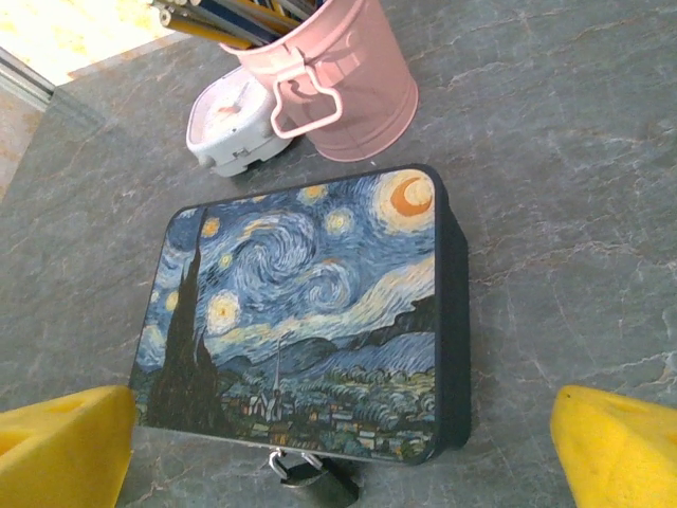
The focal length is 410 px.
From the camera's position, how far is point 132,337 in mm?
351

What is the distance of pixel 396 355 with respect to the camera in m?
0.165

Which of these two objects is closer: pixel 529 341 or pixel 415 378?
pixel 415 378

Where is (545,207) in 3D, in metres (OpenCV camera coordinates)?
(0.116, -0.024, 0.235)

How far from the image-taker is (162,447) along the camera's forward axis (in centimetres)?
29.4

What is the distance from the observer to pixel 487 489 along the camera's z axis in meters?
0.198

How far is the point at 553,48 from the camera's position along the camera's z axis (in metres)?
0.271

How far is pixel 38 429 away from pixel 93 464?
1.4 cm

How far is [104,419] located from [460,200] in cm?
22.6

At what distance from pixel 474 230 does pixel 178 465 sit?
0.829ft

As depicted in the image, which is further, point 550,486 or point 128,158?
point 128,158

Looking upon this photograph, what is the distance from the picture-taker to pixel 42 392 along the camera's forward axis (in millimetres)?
379

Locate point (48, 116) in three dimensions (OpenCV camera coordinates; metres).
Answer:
(-0.444, -0.201, 0.616)

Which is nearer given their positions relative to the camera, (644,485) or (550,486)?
(644,485)

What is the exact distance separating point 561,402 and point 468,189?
0.187 metres

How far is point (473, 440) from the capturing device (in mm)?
208

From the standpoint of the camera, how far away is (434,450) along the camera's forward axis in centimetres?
14.8

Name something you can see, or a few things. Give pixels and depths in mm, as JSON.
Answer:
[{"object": "padlock", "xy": [314, 478], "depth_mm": 207}]
